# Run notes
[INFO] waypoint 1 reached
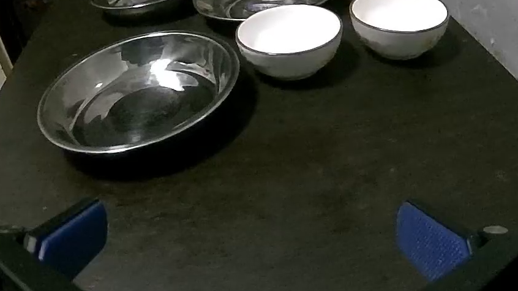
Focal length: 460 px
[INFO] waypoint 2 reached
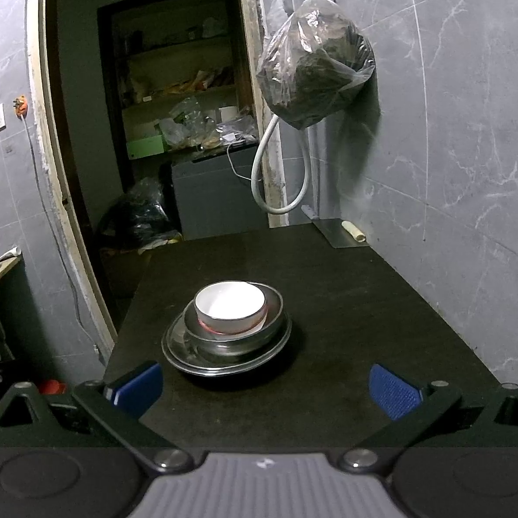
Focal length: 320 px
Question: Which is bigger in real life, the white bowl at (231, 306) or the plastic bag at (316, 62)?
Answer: the plastic bag

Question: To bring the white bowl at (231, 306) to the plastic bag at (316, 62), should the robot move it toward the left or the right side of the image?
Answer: right

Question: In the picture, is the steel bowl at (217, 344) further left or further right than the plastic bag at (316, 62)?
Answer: left

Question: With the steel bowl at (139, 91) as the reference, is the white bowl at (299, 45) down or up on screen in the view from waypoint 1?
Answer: up

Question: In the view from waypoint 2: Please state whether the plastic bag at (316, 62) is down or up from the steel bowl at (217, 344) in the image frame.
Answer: up

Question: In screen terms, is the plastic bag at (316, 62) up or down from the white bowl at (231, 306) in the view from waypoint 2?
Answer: up

